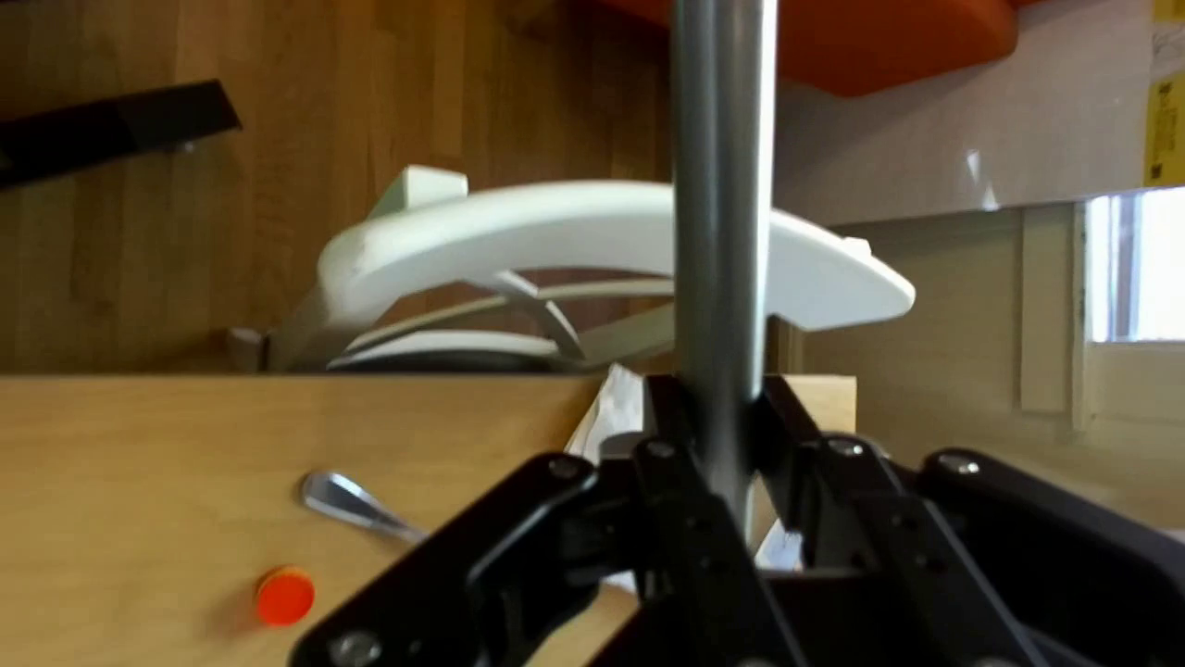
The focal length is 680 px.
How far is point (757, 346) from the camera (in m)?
0.150
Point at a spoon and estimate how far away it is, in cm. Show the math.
Pixel: (335, 497)
Endpoints: (302, 482), (405, 522)
Span in pixels = sqrt((405 - 302)^2 + (522 - 482)^2) = 110 px
True span ≈ 7.4 cm
Depth = focal length * true span / span in pixels = 680 * 7.4 / 110 = 45.7 cm
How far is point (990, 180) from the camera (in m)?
1.219
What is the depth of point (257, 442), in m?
0.419
